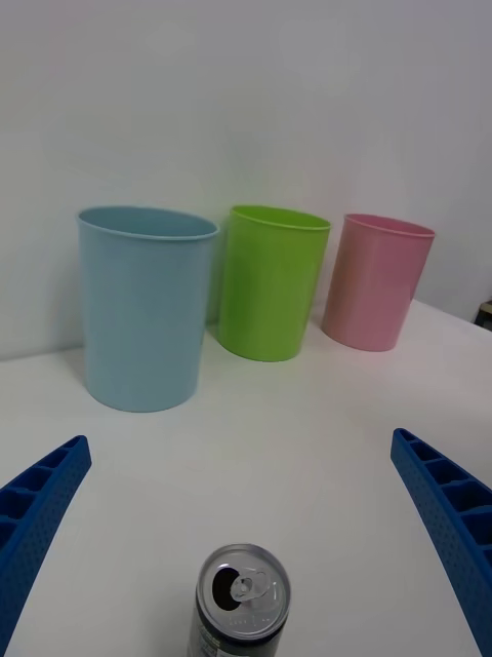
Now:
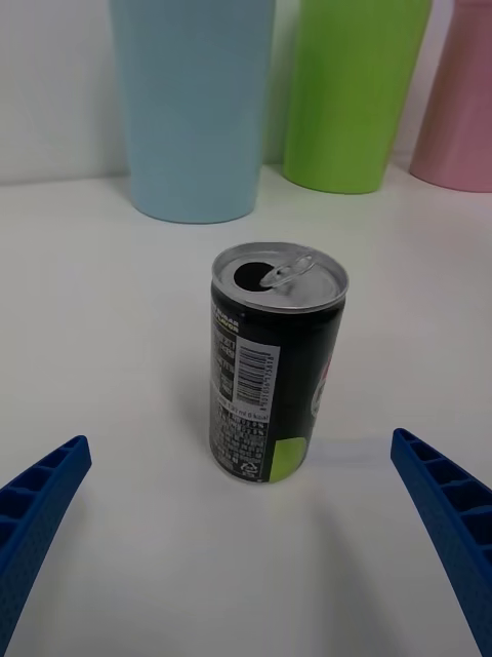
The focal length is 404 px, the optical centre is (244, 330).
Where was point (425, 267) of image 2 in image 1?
[341, 450]
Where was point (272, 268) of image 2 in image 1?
[237, 574]
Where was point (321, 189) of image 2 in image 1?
[252, 357]
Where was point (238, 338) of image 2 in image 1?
[219, 650]
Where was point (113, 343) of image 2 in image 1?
[90, 580]
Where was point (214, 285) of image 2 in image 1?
[200, 607]
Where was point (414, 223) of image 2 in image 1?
[329, 394]
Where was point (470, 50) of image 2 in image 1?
[359, 252]
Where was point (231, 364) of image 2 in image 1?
out of view
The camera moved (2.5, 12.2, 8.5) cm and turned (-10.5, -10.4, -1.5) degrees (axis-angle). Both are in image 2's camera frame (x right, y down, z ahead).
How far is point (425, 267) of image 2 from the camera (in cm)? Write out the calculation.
Match in image 1: (341, 450)
Lens distortion: small
Without the rotation = (341, 450) rotated by (10.5, 10.4, 1.5) degrees = (415, 381)
Parallax in y = 381 - 267 = 114 px
Pixels from centre = 381 - 330 = 51 px
Depth = (focal length · move down - pixels from centre · move ahead) / parallax = (404 · 12.2 - 51 · 8.5) / 114 = (4928.8 - 433.5) / 114 = 4495.3 / 114 = 39.4 cm
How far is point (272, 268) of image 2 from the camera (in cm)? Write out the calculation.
Match in image 1: (237, 574)
Lens distortion: small
Without the rotation = (237, 574) rotated by (10.5, 10.4, 1.5) degrees = (304, 485)
Parallax in y = 485 - 268 = 217 px
Pixels from centre = 485 - 330 = 155 px
Depth = (focal length · move down - pixels from centre · move ahead) / parallax = (404 · 12.2 - 155 · 8.5) / 217 = (4928.8 - 1317.5) / 217 = 3611.3 / 217 = 16.6 cm
